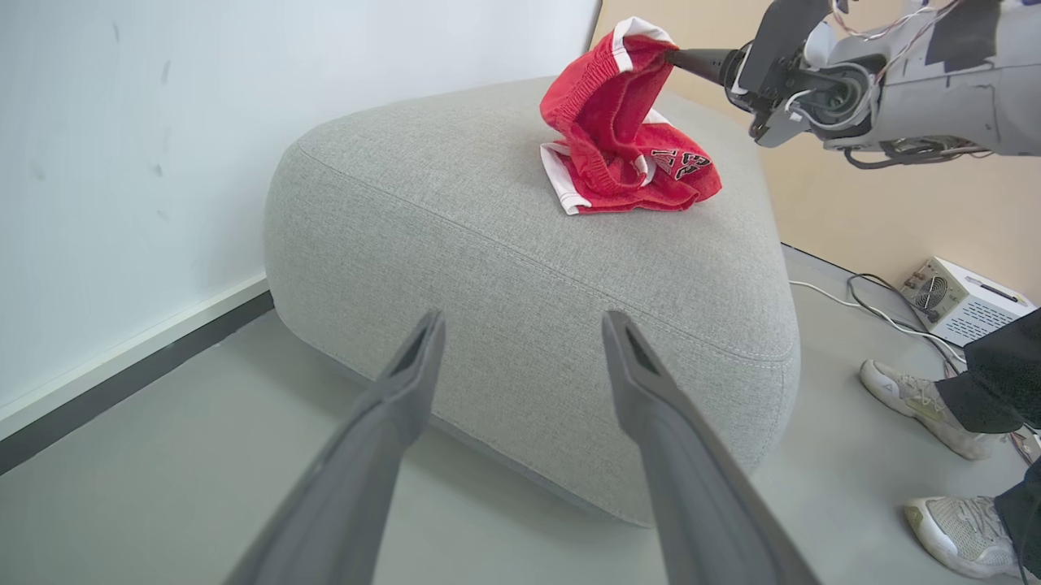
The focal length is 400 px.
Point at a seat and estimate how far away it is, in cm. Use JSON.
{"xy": [521, 243], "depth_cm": 33.0}
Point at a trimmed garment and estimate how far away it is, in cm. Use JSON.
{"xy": [618, 138], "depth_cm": 36.4}
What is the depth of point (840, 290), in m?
1.201
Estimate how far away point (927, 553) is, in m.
0.564
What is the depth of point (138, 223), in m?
0.386
